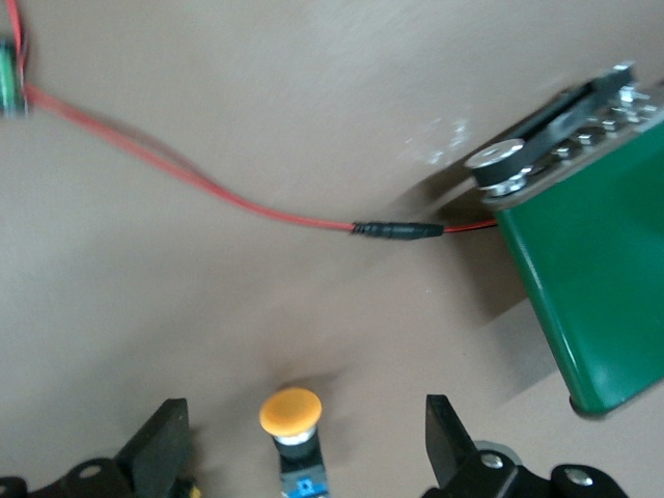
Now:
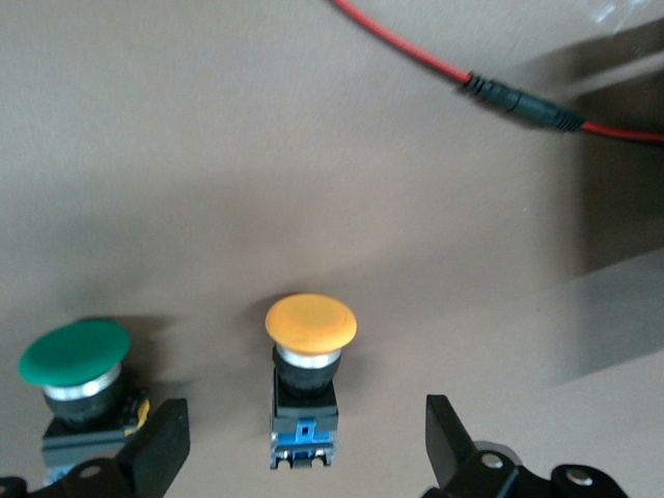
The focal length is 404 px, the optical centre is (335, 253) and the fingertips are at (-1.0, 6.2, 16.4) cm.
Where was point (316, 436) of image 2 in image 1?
[314, 488]
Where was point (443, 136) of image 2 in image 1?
[350, 263]
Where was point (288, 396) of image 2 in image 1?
[289, 464]
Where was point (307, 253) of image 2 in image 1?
[281, 362]
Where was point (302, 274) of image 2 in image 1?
[282, 376]
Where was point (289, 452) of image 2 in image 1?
out of view
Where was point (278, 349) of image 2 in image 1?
[274, 435]
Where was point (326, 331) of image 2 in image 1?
[302, 416]
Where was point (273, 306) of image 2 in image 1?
[263, 408]
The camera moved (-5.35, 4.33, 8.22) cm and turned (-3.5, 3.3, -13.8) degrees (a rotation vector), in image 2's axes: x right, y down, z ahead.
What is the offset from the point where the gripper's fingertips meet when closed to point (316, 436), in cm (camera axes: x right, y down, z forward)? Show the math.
Match in image 1: (314, 488)
Lens distortion: small
Corrected for the turn = (314, 488) rotated by (3.5, -3.3, 13.8) degrees = (240, 444)
Disparity in x = 240 - 316 = -76 px
Pixels from centre = 240 - 335 = -95 px
Depth = (focal length * move right - pixels from centre * move ahead) / disparity = (404 * (-5.35) - (-95) * 8.22) / (-76) = (-2161.4 - (-780.9)) / (-76) = -1380.5 / (-76) = 18.2 cm
Right of the camera = (x - centre x) * depth / focal length = (316 - 335) * 18.2 / 404 = -0.9 cm
Down from the camera = (y - centre y) * depth / focal length = (436 - 253) * 18.2 / 404 = 8.2 cm
From the fingertips = (right, down, depth) - fingertips = (-0.9, 8.2, 18.2) - (-1.0, 6.2, 16.4) = (0.1, 2.0, 1.8) cm
Is that point where the fingertips would close? no
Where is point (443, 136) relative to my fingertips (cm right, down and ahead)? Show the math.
Match in image 1: (350, 263)
Lens distortion: small
Corrected for the turn = (350, 263) rotated by (3.5, -3.3, 13.8) degrees = (327, 239)
Disparity in x = 327 - 443 = -116 px
Pixels from centre = 327 - 335 = -8 px
Depth = (focal length * move right - pixels from centre * move ahead) / disparity = (404 * (-5.35) - (-8) * 8.22) / (-116) = (-2161.4 - (-65.76)) / (-116) = -2095.64 / (-116) = 18.1 cm
Right of the camera = (x - centre x) * depth / focal length = (443 - 335) * 18.1 / 404 = 4.8 cm
Down from the camera = (y - centre y) * depth / focal length = (136 - 253) * 18.1 / 404 = -5.2 cm
From the fingertips = (right, down, depth) - fingertips = (4.8, -5.2, 18.1) - (-1.0, 6.2, 16.4) = (5.8, -11.4, 1.7) cm
Is that point where the fingertips would close? no
